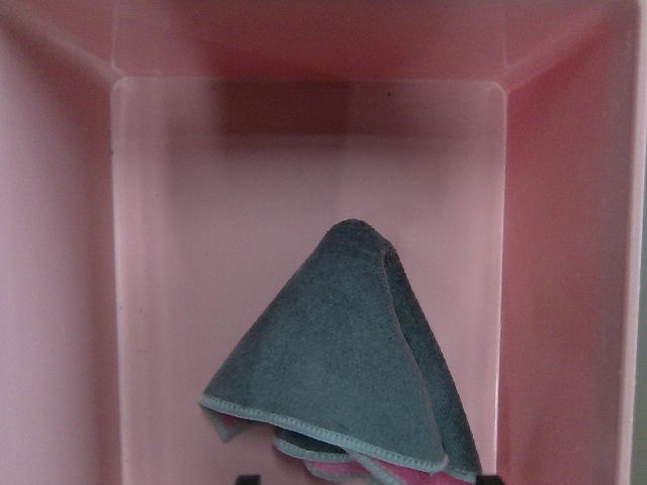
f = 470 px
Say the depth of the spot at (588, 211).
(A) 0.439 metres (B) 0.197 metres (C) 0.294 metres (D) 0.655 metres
B

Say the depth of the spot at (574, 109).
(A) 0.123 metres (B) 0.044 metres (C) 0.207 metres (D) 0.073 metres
C

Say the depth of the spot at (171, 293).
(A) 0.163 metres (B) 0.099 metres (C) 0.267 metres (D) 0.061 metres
C

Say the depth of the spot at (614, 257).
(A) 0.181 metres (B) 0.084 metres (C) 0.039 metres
A

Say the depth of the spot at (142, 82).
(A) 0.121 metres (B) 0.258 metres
B

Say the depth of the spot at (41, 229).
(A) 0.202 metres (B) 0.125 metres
A

